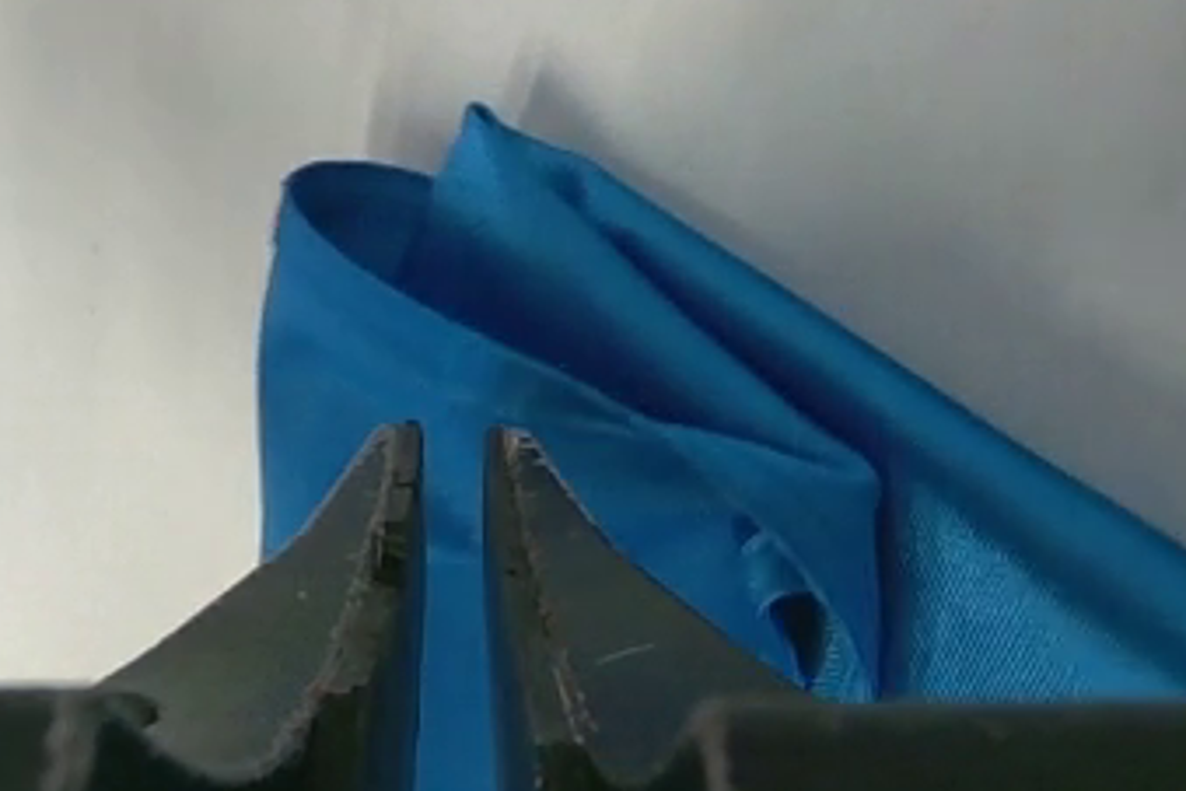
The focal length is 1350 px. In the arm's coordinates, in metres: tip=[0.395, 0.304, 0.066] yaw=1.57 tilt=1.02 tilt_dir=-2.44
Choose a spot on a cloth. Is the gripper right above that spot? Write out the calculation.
Cloth: pixel (746, 449)
Going straight down, the gripper lands at: (686, 361)
Gap right in the picture ≈ 0.013 m
Gap up in the picture ≈ -0.008 m
Picture right, in the arm's axes = (cos(yaw), sin(yaw)) = (cos(1.57), sin(1.57)) = (0.001, 1.000)
Picture up, in the arm's axes = (-sin(yaw), cos(yaw)) = (-1.000, 0.001)
Move = gap right × picture right + gap up × picture up = 0.013 × (0.001, 1.000) + (-0.008) × (-1.000, 0.001) = (0.008, 0.013) m
Target = tip + move = (0.395, 0.304) + (0.008, 0.013) = (0.403, 0.317) m
Length of the move = √(0.008² + 0.013²) = 0.015 m
Lined up (within 0.02 m)? 0.015 < 0.02, so yes
